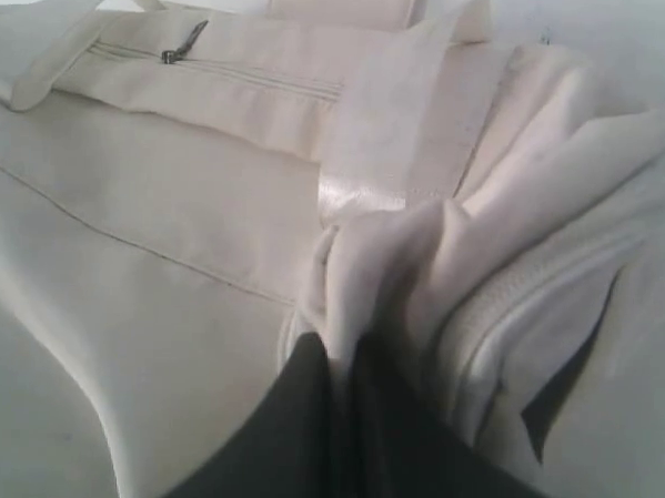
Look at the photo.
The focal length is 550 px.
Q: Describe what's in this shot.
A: A close-up of pale pinkish-beige fabric with straps, seams and a zip with a dark pull, with dark gripper fingers at the bottom edge.
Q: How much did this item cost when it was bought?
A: The photo can't tell me what it cost.
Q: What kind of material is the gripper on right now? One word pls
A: Fabric
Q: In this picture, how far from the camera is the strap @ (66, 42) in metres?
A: 0.333
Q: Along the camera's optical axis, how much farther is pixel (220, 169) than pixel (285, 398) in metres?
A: 0.192
